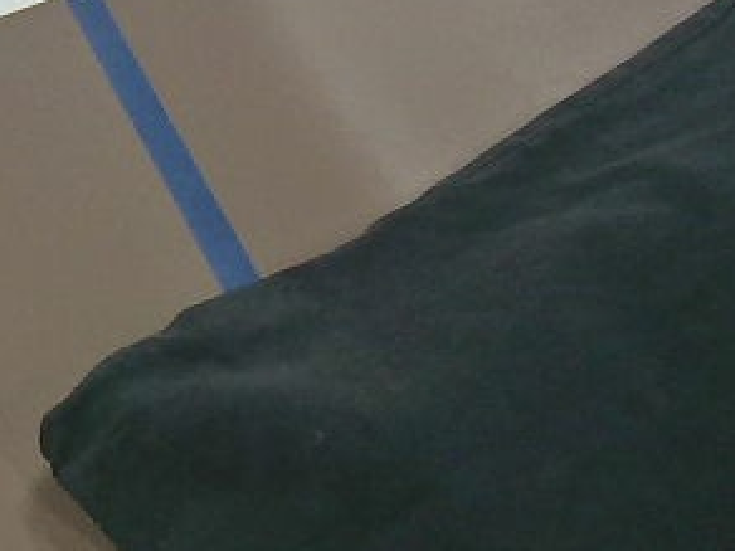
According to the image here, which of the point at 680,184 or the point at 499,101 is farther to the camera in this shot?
the point at 499,101

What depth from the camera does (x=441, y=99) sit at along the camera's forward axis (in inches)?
13.33

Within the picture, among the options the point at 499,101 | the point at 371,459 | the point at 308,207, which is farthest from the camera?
the point at 499,101

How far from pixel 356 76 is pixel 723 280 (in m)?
0.117

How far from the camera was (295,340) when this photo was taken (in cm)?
26.8

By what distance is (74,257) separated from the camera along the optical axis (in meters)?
0.305

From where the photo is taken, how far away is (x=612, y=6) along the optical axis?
14.23 inches

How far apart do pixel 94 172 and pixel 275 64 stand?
0.206 ft

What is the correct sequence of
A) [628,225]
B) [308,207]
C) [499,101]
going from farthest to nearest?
1. [499,101]
2. [308,207]
3. [628,225]

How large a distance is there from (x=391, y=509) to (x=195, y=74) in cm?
15.1

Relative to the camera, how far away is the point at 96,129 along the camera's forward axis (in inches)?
12.87

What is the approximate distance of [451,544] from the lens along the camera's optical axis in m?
0.248

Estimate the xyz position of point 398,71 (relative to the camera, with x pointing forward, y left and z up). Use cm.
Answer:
(34.3, -0.9, 5.9)

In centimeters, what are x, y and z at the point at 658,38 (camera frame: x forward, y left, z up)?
(35.6, -8.5, 7.0)

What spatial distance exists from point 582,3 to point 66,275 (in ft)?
0.575

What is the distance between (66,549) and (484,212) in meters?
0.132

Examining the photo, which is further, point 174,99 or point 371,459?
point 174,99

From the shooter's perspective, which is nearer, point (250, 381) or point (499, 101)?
point (250, 381)

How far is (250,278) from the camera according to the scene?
0.304 meters

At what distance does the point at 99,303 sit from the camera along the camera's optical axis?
29.8 centimetres

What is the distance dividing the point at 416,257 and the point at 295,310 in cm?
3.5

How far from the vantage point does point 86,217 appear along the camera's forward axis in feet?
1.022

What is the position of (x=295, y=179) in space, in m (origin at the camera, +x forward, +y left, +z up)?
(0.321, 0.020, 0.026)
